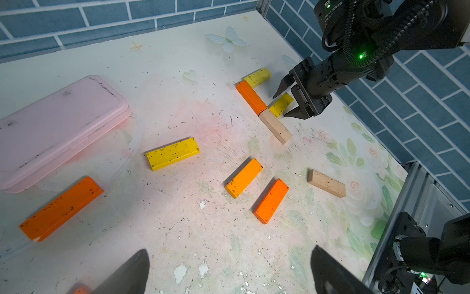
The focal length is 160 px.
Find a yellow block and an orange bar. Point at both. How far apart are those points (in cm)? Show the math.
Yellow block: pixel (183, 149), depth ≈ 30.3 cm
Orange bar: pixel (40, 226), depth ≈ 21.4 cm
Difference in the image plane ≈ 18.9 cm
Depth difference = 30.3 - 21.4 = 8.9 cm
Distance = √(difference in the image plane² + depth difference²) = √(18.9² + 8.9²) = 20.9 cm
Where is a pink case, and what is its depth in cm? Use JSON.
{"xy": [46, 133], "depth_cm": 23.9}
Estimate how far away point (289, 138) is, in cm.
38.3
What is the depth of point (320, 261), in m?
0.082
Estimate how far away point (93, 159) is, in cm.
27.0
